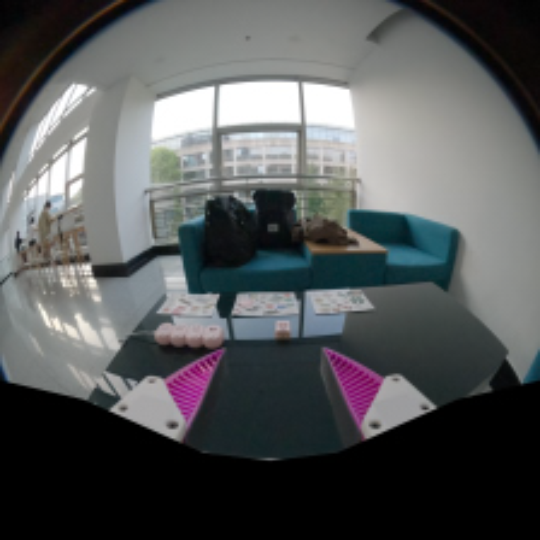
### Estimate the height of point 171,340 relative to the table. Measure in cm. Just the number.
2.2

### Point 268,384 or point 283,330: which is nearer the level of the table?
point 268,384

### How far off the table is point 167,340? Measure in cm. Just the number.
1.8

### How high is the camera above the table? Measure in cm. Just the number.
36.8

